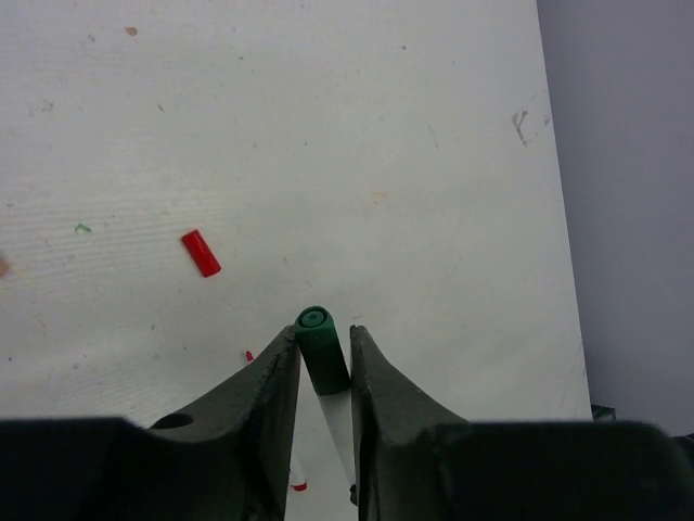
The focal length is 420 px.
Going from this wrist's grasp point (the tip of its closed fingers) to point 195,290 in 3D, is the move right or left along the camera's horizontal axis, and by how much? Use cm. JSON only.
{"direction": "left", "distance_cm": 9.5}

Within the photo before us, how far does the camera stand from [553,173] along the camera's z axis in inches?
23.00

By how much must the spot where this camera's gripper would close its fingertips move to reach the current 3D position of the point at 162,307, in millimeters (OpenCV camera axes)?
(-111, 3, 113)

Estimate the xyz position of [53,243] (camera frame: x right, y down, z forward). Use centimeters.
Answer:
(-16.4, -1.1, 22.8)

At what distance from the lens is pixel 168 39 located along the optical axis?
0.27 meters

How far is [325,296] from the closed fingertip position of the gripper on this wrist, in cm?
19.0

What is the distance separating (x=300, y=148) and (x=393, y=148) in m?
0.10

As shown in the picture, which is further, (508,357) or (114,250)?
(508,357)

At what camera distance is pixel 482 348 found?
18.18 inches

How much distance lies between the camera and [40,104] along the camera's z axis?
0.23 meters

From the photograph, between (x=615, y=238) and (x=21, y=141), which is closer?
(x=21, y=141)

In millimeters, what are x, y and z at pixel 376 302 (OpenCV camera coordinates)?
(20, 33, 370)

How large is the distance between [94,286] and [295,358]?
167 millimetres

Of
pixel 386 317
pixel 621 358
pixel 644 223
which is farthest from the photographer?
pixel 621 358

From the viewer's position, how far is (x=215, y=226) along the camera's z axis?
0.935 ft

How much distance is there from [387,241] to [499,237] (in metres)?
0.18

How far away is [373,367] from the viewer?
0.341ft

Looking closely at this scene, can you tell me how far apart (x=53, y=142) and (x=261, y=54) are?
155mm

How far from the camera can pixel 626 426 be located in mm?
34

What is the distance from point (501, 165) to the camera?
50.2cm

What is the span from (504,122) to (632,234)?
25.5 centimetres

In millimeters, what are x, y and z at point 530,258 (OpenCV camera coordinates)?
(224, -6, 533)

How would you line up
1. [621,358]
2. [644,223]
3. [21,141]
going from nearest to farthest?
1. [21,141]
2. [644,223]
3. [621,358]

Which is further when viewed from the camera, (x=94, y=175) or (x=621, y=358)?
(x=621, y=358)

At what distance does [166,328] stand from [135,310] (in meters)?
0.02

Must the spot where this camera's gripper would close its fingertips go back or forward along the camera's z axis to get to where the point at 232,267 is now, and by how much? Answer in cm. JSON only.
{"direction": "forward", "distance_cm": 14.3}

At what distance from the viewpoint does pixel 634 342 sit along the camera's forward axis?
23.88 inches
